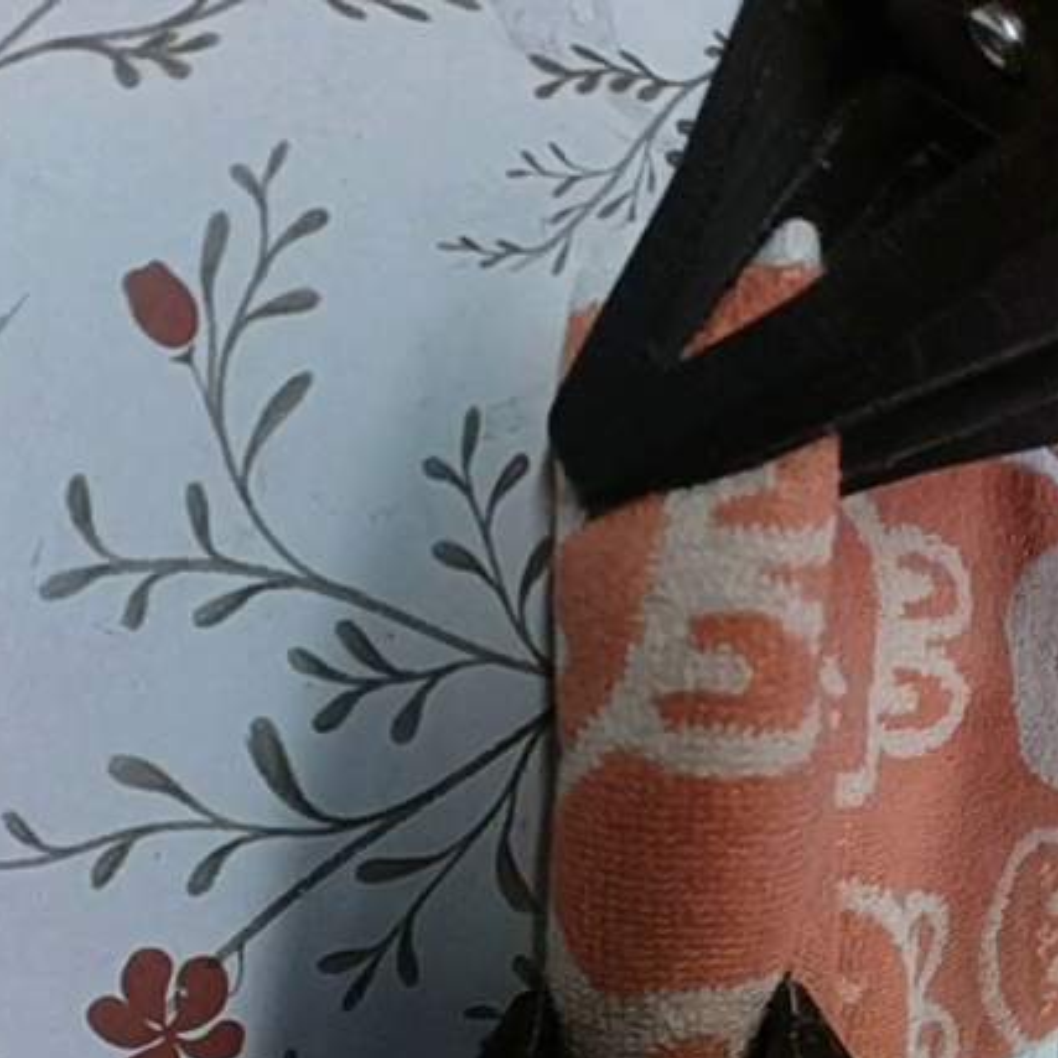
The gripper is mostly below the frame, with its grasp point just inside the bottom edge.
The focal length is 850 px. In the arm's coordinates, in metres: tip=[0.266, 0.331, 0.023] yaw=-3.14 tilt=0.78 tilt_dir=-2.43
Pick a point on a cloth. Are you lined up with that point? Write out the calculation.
Cloth: pixel (878, 754)
Where the gripper would land if lowered vertically: (586, 978)
Gap right in the image ≈ 0.043 m
Gap up in the image ≈ 0.028 m
Image right, in the arm's axes = (cos(yaw), sin(yaw)) = (cos(-3.14), sin(-3.14)) = (-1.000, -0.002)
Image up, in the arm's axes = (-sin(yaw), cos(yaw)) = (0.002, -1.000)
Move = gap right × image right + gap up × image up = 0.043 × (-1.000, -0.002) + 0.028 × (0.002, -1.000) = (-0.043, -0.028) m
Target = tip + move = (0.266, 0.331) + (-0.043, -0.028) = (0.223, 0.303) m
Length of the move = √((-0.043)² + (-0.028)²) = 0.051 m
Lined up (within 0.02 m)? 0.051 ≥ 0.02, so no
